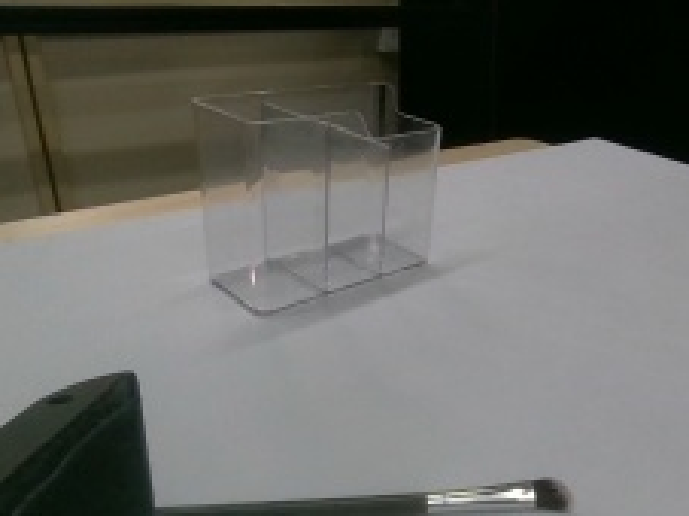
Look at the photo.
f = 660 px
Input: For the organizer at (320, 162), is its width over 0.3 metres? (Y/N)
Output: N
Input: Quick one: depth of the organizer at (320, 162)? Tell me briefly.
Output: From where the picture was taken, the organizer at (320, 162) is about 32.8 centimetres away.
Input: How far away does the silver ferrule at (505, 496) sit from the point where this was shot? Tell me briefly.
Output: The estimated depth of the silver ferrule at (505, 496) from the camera is 24.3 centimetres.
